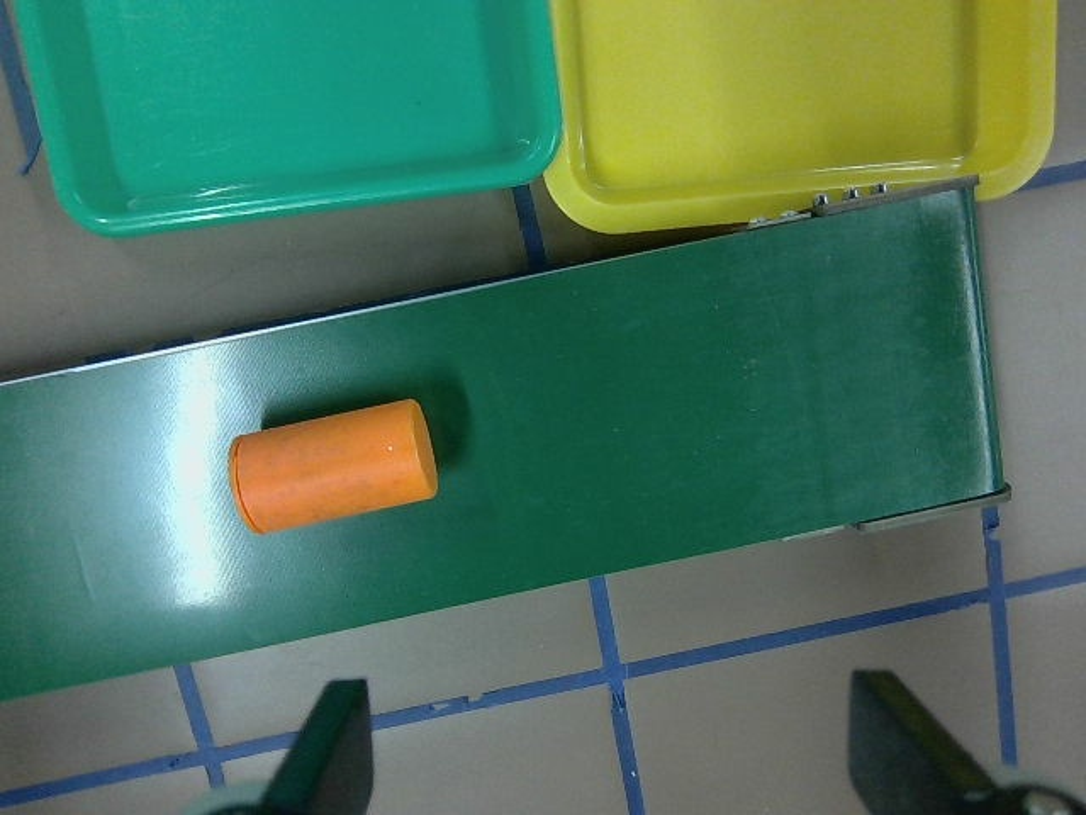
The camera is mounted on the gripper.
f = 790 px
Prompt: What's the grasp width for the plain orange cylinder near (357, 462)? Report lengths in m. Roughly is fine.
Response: 0.04 m

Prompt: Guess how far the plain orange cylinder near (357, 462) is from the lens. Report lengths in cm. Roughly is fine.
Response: 34 cm

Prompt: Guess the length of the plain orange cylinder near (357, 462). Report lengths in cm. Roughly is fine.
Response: 8 cm

